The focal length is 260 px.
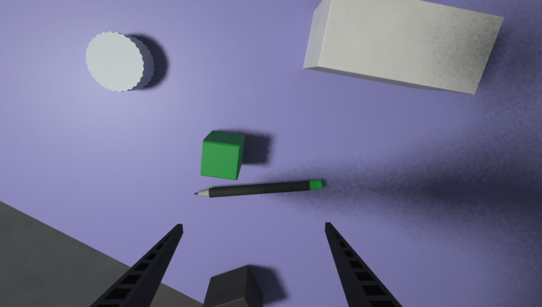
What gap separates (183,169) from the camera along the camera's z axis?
0.258 m

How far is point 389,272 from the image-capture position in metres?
0.297

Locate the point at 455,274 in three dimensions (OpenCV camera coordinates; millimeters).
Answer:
(210, 137, 299)

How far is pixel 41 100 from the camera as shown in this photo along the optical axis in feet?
0.776

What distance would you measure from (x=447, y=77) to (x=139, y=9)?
0.775 feet

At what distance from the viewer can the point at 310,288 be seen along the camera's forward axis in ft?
0.992

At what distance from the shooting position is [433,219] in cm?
27.8

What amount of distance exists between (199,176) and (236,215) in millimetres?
56

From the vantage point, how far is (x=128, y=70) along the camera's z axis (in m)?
0.210

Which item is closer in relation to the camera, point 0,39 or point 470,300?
point 0,39

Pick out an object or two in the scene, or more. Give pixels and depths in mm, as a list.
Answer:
- block [222, 155]: 211 mm
- pen [262, 188]: 255 mm
- cap [119, 61]: 208 mm

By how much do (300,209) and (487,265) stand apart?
0.738 feet

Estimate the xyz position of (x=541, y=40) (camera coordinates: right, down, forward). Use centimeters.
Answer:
(23.5, -9.8, 22.7)

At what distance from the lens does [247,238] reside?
0.925 ft

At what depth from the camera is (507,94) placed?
24.1 cm

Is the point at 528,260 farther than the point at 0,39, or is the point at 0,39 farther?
the point at 528,260

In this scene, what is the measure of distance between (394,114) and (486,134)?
94 mm

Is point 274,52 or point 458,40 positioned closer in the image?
point 458,40
